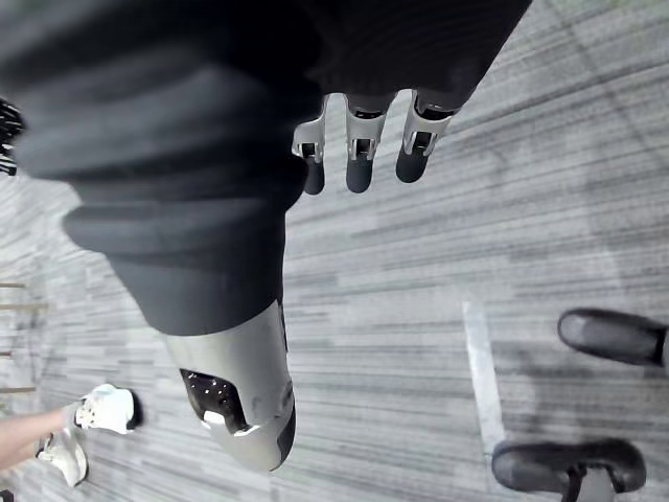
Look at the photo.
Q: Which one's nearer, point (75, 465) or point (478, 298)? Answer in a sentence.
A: Looking at point (75, 465) and point (478, 298), the camera sits closer to point (478, 298).
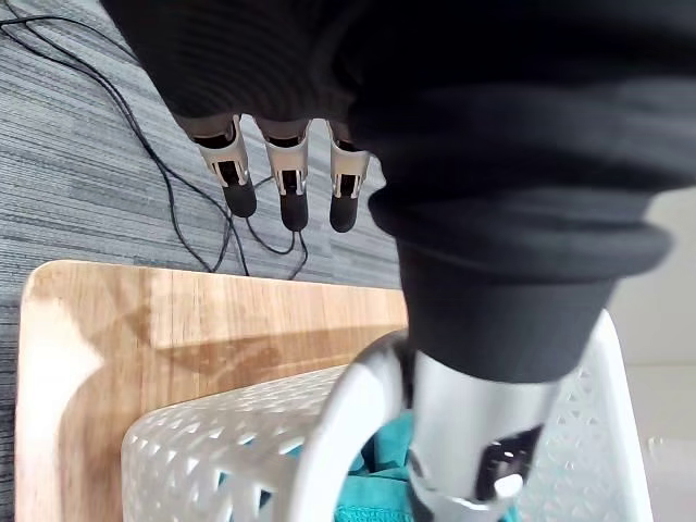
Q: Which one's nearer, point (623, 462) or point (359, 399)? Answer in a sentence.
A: Looking at point (623, 462) and point (359, 399), the camera sits closer to point (359, 399).
